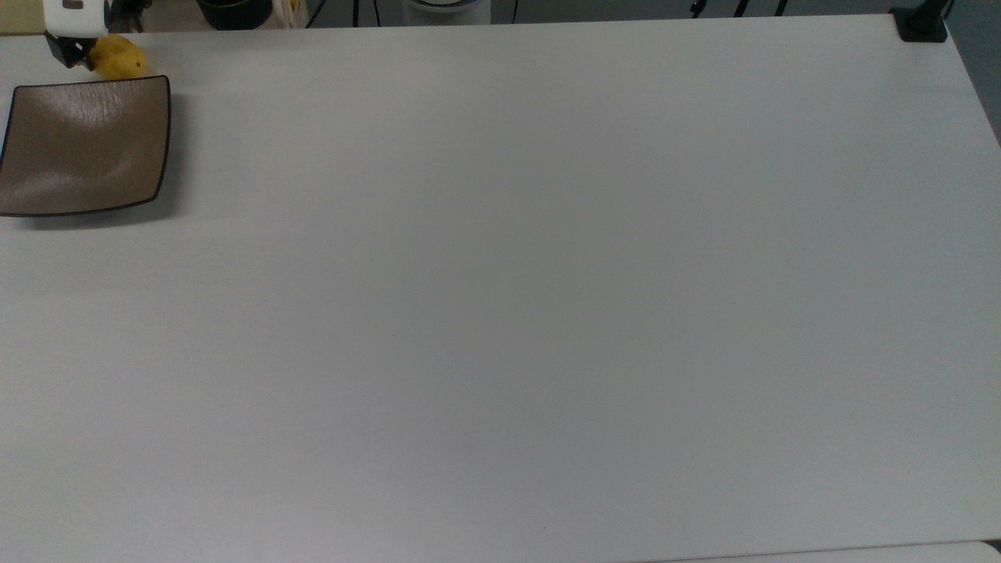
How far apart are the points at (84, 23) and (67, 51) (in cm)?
13.0
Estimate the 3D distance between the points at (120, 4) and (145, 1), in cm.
8.7
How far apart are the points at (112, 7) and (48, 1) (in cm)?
9.0
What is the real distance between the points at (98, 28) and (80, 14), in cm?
2.3
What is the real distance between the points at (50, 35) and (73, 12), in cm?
11.4
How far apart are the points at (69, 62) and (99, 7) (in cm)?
16.1
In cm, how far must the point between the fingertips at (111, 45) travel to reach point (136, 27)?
4.4
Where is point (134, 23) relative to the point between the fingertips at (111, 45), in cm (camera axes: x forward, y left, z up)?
-0.1, -3.4, 3.2
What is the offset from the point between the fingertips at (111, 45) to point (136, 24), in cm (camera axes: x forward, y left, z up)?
-0.4, -3.9, 3.0
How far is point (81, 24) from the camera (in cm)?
82.7
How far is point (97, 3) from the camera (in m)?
0.83
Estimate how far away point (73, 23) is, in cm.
82.5
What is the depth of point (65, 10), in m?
0.82
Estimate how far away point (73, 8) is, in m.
0.82
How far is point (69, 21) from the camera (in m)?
0.82
